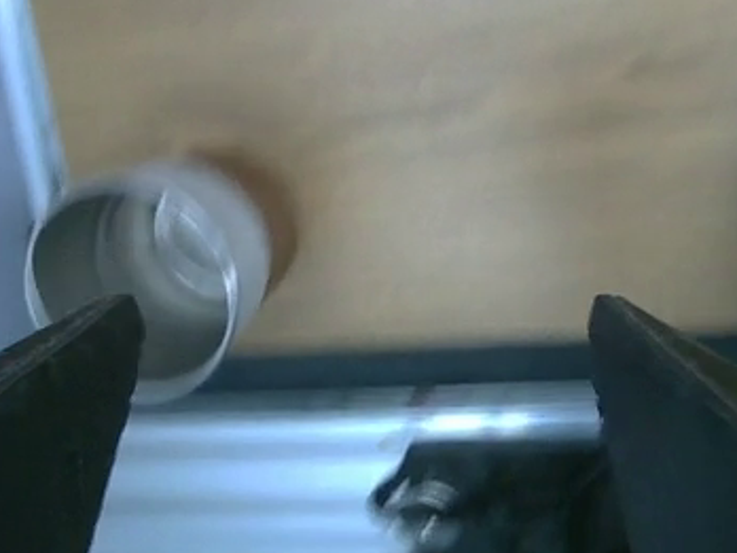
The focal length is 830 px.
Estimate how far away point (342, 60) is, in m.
0.336
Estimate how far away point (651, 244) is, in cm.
32.9
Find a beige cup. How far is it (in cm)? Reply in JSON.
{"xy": [172, 236], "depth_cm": 36.3}
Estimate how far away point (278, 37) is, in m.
0.339
